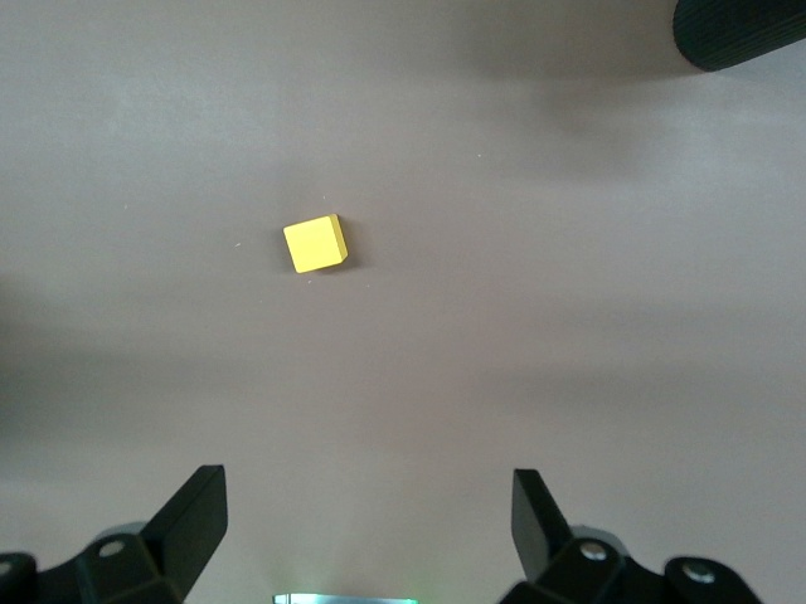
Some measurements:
Per the end effector's camera, does it need to go up or down to point at the block at (317, 246)? Answer: Direction: up.
After a 30 inches push forward along its pointing axis, is the end effector still shy of the block at (317, 246)? (yes/no) Answer: no
Lateral offset direction of the block at (317, 246) relative to the TCP: left or right? Answer: Left.
